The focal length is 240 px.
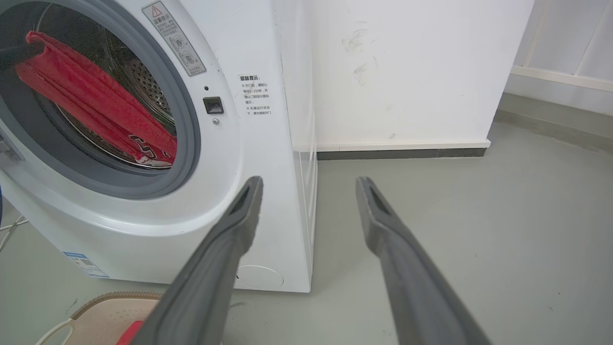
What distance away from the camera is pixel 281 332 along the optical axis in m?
0.508

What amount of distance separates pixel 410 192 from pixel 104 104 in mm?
840

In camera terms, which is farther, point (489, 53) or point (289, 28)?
point (489, 53)

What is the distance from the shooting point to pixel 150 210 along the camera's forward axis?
1.458 feet

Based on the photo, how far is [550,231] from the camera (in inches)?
24.69

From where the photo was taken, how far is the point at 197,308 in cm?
5.8

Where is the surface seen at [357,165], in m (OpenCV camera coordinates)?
(0.218, -0.021, 0.982)

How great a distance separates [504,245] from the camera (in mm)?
614

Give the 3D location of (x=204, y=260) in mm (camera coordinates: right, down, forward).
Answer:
(-30, 27, 69)

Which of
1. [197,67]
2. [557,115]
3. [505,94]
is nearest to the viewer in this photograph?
[197,67]

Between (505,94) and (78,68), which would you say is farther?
(505,94)

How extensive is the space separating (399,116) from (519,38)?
0.411 meters

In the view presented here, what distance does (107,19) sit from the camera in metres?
0.249

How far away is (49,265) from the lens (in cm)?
68.5

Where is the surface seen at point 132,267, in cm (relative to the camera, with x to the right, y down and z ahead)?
(-41.9, 23.5, 55.2)

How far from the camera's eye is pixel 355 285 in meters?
0.576

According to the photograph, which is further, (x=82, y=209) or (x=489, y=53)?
(x=489, y=53)

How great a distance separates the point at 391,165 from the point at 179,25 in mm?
865

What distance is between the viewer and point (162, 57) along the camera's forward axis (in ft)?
0.904

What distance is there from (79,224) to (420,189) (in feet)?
3.101

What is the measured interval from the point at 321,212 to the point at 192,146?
52.5 cm

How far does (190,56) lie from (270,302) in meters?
0.543

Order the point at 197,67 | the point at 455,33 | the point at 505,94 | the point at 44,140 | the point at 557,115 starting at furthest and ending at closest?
1. the point at 505,94
2. the point at 557,115
3. the point at 455,33
4. the point at 44,140
5. the point at 197,67
